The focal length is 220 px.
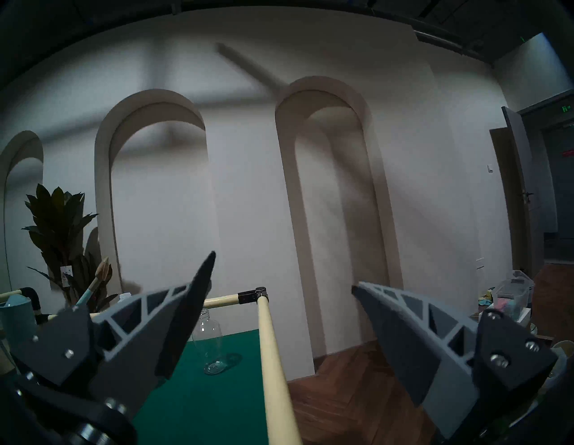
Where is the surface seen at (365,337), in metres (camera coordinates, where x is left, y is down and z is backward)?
(-0.678, 0.958, -1.734)

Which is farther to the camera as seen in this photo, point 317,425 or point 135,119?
point 135,119

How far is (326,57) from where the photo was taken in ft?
5.435

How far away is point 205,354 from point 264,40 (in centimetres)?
208.2

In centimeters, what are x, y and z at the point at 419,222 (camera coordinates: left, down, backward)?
(-108.4, 0.0, -166.5)

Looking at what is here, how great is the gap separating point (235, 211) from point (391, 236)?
3.974 ft

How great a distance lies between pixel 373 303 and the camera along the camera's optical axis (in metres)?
0.095

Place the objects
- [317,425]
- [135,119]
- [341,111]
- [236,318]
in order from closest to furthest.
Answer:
[317,425] → [236,318] → [135,119] → [341,111]

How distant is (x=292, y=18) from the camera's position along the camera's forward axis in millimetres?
1640

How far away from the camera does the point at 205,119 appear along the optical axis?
57.39 inches

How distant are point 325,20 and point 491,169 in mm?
2421

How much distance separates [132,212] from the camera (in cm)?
151.5

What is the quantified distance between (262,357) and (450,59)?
12.091ft

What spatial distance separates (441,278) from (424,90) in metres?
1.707

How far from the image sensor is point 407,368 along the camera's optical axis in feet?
0.236

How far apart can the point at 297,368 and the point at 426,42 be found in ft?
12.221

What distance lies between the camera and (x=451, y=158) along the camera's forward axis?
177.9cm

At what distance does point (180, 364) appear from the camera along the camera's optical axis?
0.474 metres

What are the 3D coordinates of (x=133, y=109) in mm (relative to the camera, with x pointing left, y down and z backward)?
(1169, -881, -1517)

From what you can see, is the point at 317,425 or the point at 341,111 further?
the point at 341,111

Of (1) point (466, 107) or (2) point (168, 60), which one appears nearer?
(2) point (168, 60)

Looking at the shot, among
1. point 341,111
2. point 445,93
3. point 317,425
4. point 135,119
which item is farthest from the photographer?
point 445,93

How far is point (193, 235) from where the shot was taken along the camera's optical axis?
1.572m
